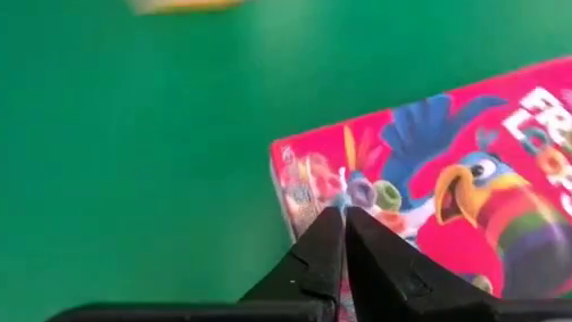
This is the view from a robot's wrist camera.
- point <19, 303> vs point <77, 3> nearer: point <19, 303>
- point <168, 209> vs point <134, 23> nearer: point <168, 209>
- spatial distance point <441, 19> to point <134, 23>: 0.156 metres
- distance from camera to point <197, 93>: 0.178 metres
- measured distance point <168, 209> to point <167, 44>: 0.082 metres
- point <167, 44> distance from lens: 0.187 metres
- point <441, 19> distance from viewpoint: 0.187 metres
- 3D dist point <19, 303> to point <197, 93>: 0.110 metres
